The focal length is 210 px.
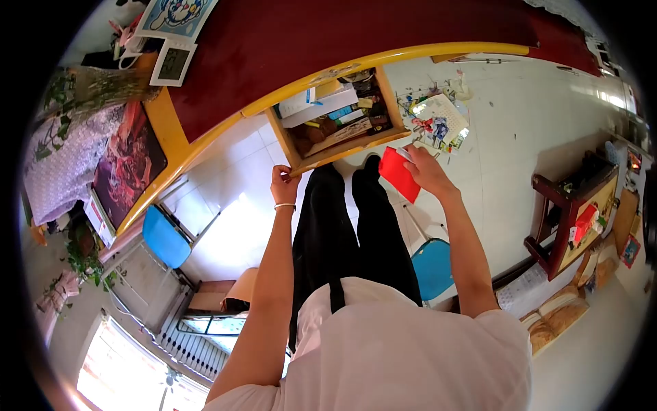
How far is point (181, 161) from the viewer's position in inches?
16.60

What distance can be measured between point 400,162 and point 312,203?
0.379m

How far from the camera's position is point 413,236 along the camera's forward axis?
1.356 meters

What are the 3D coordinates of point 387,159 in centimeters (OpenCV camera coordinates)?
(11.2, -13.3, 47.5)

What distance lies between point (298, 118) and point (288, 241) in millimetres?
313

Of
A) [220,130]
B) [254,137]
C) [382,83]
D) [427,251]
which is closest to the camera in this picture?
[220,130]

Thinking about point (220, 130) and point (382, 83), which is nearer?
point (220, 130)

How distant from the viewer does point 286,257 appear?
42.0 cm

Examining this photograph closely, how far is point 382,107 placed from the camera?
0.509 metres

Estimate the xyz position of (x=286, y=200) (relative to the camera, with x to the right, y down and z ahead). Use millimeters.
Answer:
(-127, -38, 485)

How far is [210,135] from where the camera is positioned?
405 millimetres

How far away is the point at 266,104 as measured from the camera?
0.384 meters

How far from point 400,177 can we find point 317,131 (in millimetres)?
246

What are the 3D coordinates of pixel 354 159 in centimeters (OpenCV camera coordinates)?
(7.8, -31.7, 114.1)

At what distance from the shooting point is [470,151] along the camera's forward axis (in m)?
1.068

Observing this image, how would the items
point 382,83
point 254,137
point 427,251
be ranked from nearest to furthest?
point 382,83 < point 427,251 < point 254,137

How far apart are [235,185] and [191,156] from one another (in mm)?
902

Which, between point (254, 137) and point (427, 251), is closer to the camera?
point (427, 251)

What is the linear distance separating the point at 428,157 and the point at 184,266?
2.158 m

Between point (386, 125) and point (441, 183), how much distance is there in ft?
0.812

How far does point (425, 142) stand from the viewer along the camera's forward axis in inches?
40.84

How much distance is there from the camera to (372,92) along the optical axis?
1.630 ft
